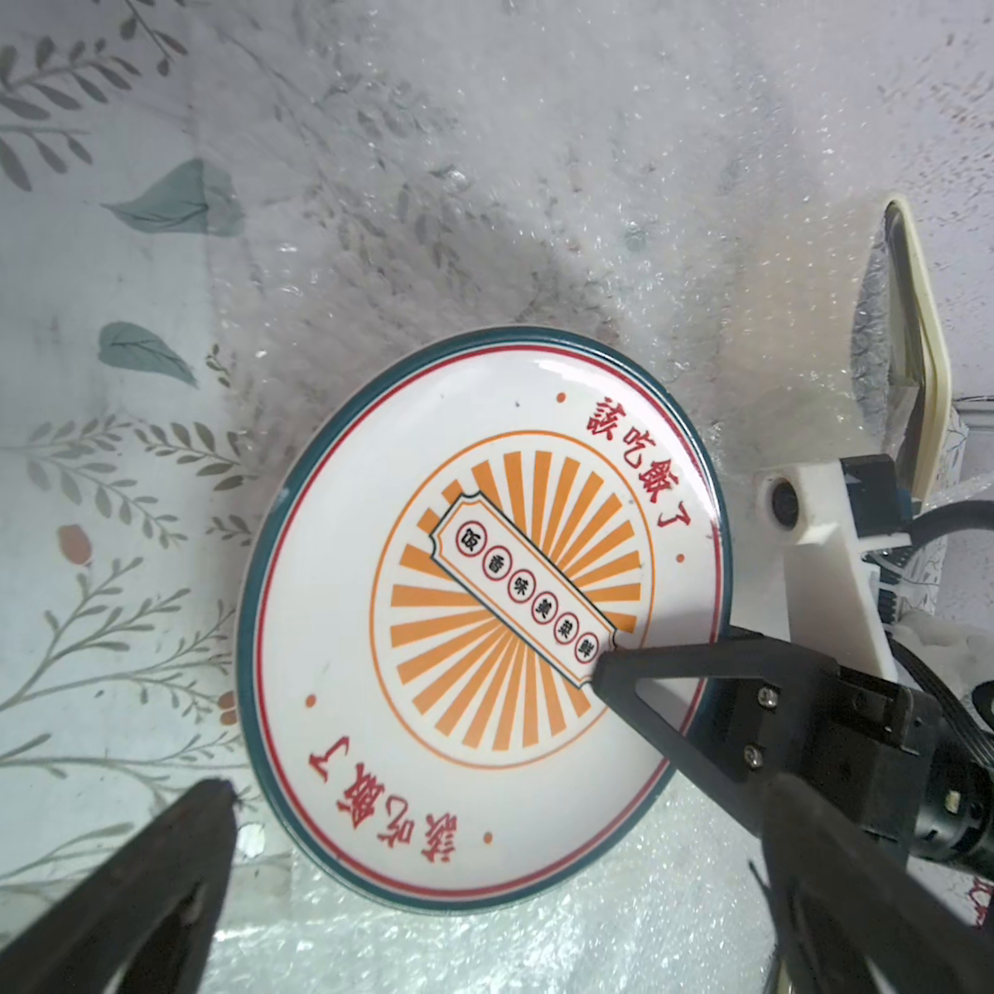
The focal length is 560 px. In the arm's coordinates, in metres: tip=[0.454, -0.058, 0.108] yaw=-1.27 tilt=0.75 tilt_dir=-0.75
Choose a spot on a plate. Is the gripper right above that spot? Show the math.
Plate: at (493, 533)
Where the gripper would land: (329, 651)
Gap right in the image ≈ 0.058 m
Gap up in the image ≈ 0.026 m
Image right, in the arm's axes = (cos(yaw), sin(yaw)) = (cos(-1.27), sin(-1.27)) = (0.296, -0.955)
Image up, in the arm's axes = (-sin(yaw), cos(yaw)) = (0.955, 0.296)
Move = gap right × image right + gap up × image up = 0.058 × (0.296, -0.955) + 0.026 × (0.955, 0.296) = (0.042, -0.048) m
Target = tip + move = (0.454, -0.058) + (0.042, -0.048) = (0.496, -0.106) m
Distance to move = √(0.042² + (-0.048)²) = 0.064 m
Lined up (within 0.02 m)? 0.064 ≥ 0.02, so no
